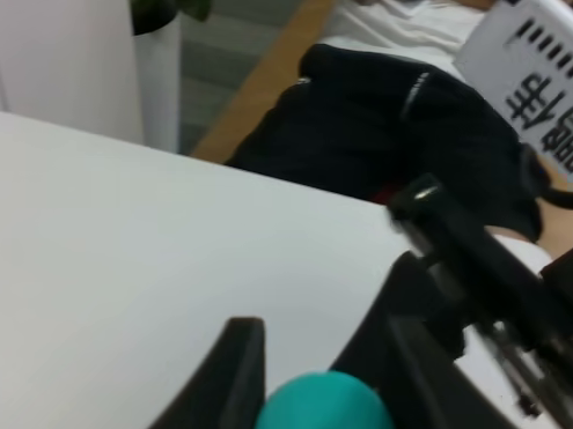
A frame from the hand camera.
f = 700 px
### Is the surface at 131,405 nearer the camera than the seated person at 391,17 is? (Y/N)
Y

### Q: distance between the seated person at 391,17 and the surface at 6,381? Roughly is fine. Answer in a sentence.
The segment joining the seated person at 391,17 and the surface at 6,381 has a length of 66 cm.

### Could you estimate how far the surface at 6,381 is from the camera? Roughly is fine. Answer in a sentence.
The camera is separated from the surface at 6,381 by 41 cm.

